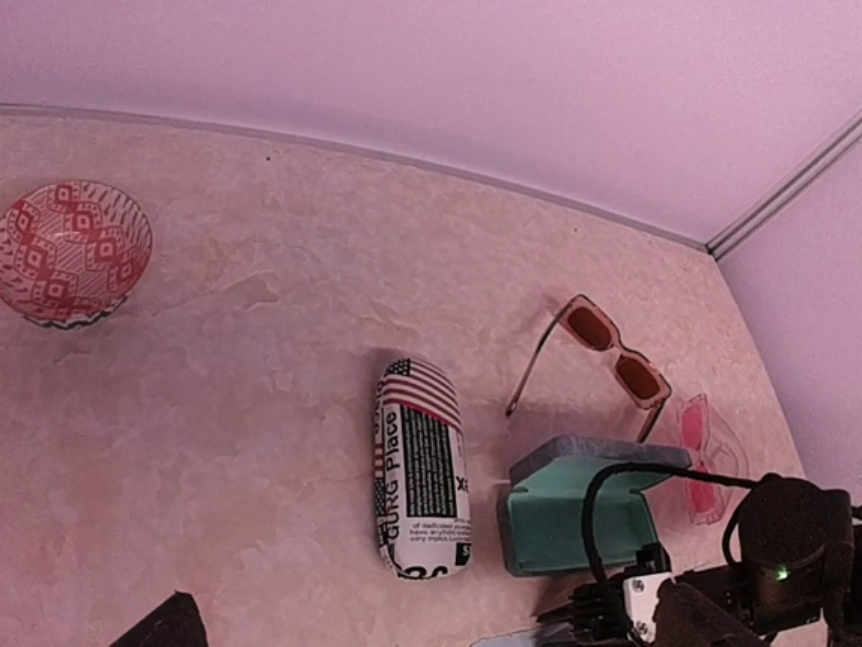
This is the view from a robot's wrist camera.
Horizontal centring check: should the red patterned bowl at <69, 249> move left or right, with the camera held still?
Right
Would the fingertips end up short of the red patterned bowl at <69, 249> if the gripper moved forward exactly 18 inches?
No
